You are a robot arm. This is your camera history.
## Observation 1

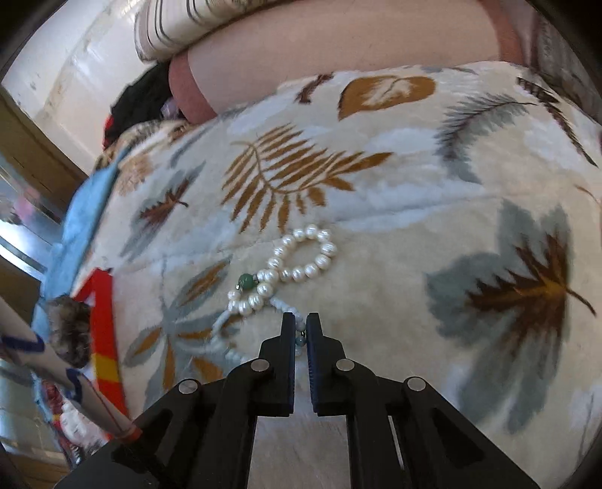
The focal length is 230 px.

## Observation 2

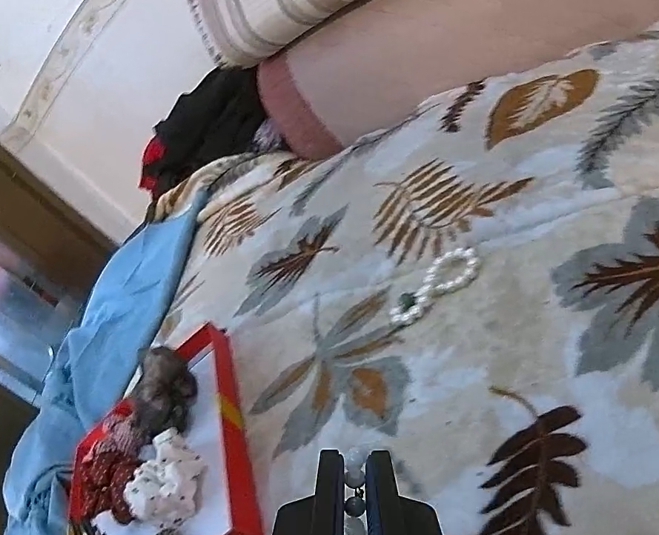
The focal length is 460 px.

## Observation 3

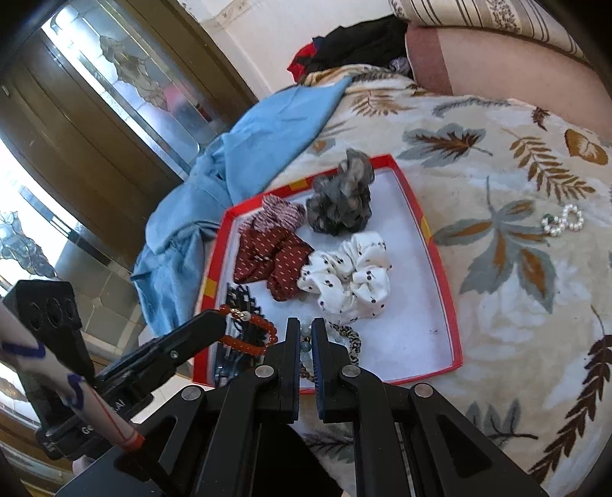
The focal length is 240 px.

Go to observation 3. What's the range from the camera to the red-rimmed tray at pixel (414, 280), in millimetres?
~199 millimetres

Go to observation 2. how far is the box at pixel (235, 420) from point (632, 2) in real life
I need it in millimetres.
~678 millimetres

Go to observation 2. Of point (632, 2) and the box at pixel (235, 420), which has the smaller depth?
the box at pixel (235, 420)

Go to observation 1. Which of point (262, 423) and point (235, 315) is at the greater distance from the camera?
point (235, 315)

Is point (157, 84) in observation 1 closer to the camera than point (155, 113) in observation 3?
yes

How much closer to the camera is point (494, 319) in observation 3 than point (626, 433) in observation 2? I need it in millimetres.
33 millimetres

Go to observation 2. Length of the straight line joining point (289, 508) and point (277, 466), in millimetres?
~247 millimetres

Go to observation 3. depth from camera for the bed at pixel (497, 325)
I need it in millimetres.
~145 millimetres

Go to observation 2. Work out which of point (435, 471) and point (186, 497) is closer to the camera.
point (435, 471)

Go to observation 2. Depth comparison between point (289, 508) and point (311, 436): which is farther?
point (311, 436)

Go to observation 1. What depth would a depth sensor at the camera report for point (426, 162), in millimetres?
~149 millimetres

